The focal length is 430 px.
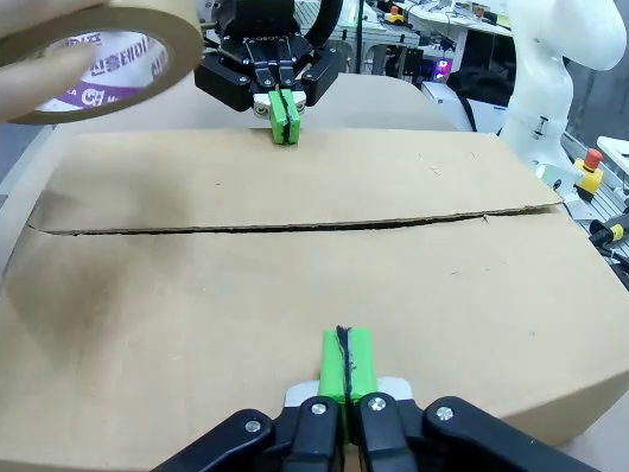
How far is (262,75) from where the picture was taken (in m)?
0.31

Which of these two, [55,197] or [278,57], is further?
[278,57]

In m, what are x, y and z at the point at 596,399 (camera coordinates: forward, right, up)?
(0.180, 0.148, -0.086)

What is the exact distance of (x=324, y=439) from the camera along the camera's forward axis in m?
0.09

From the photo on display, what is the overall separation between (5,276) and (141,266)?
0.07 metres

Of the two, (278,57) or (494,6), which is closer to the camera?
(278,57)

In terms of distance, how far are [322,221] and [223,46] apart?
204mm

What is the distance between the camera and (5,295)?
0.16m

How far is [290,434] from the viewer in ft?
0.33

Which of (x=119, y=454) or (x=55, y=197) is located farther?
(x=55, y=197)

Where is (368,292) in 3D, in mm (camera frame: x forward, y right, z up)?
(196, 25, -26)

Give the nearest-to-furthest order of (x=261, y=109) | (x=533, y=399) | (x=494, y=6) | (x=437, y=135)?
1. (x=533, y=399)
2. (x=261, y=109)
3. (x=437, y=135)
4. (x=494, y=6)

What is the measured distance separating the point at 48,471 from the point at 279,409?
0.298 ft

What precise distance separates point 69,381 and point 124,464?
4.1 centimetres

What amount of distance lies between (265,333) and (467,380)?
8.5 centimetres

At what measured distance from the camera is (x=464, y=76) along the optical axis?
189.0 cm

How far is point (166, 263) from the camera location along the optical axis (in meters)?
0.20

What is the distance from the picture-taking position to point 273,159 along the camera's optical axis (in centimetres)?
28.4

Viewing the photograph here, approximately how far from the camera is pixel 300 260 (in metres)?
0.21

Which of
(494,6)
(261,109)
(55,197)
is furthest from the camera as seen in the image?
(494,6)

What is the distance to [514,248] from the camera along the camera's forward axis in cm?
23.2

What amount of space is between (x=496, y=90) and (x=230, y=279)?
2.11m

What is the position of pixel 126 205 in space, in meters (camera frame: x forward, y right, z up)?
(0.231, -0.108, 0.017)
